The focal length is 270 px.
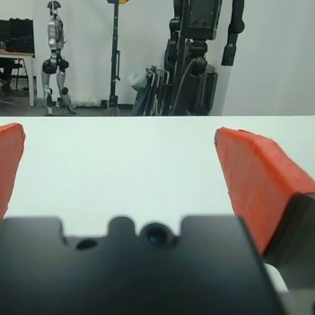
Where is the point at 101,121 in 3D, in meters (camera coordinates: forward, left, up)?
(0.609, 0.127, 0.083)

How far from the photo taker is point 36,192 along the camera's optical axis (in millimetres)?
297

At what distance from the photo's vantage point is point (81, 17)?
2.682 m

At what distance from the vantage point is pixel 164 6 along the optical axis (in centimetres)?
286.0

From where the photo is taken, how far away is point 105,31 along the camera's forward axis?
276.1 centimetres

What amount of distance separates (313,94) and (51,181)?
290.9cm

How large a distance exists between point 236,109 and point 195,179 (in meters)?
2.422

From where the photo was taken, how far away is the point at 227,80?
8.284 feet

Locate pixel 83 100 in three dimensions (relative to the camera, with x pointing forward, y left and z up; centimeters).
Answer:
(301.2, 84.0, 65.9)

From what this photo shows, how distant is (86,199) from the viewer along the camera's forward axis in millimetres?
296

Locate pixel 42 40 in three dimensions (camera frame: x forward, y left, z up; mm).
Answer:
(2670, 1185, 1212)

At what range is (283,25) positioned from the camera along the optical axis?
2.420 m

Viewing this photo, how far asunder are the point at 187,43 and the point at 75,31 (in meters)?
1.820

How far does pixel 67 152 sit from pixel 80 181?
101mm

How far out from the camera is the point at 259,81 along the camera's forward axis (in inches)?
101.70

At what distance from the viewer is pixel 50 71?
2.236 meters

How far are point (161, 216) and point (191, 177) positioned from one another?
0.115 meters

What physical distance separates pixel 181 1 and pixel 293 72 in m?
1.664
